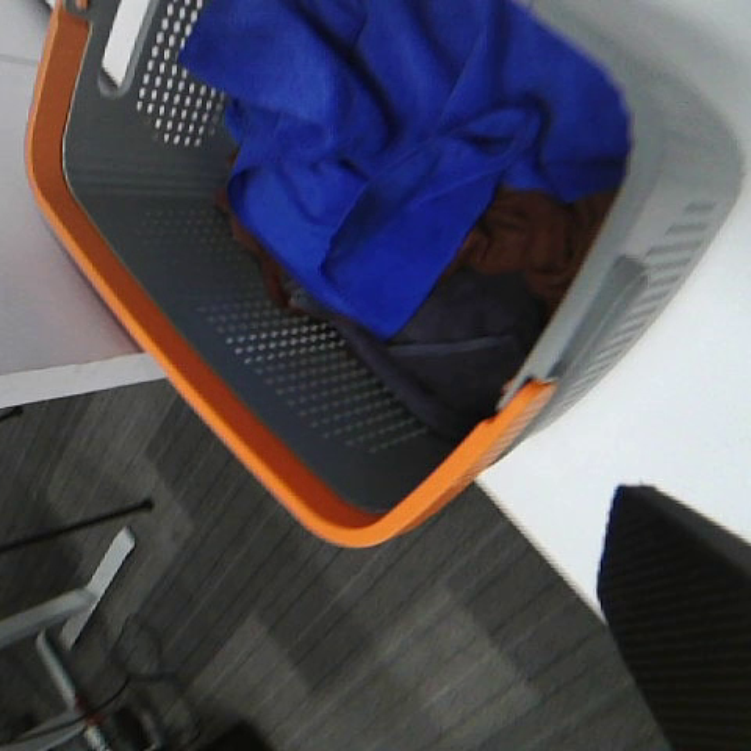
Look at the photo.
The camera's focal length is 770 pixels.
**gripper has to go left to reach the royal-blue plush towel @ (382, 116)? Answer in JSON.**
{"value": false}

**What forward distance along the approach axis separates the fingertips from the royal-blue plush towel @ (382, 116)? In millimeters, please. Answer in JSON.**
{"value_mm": 402}

